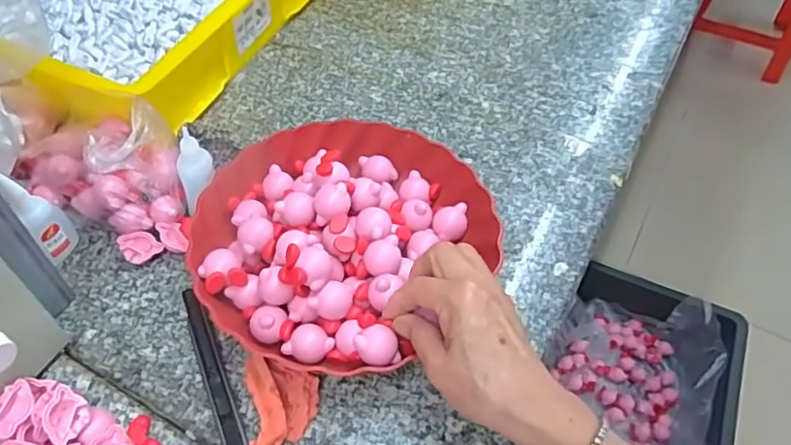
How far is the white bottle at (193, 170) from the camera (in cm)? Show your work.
Edges: (183, 127), (193, 212)
Physical size ~ 7.3 cm
Apparent size = sqrt((193 - 183)**2 + (212 - 127)**2) = 86 px
Focal length ~ 580 px
Distance from the camera = focal length * physical size / apparent size = 580 * 7.3 / 86 = 49.2 cm
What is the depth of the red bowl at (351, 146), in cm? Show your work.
Edges: (185, 251), (503, 251)
Physical size ~ 26.0 cm
Apparent size = 503 - 185 = 318 px
Distance from the camera = focal length * physical size / apparent size = 580 * 26.0 / 318 = 47.4 cm
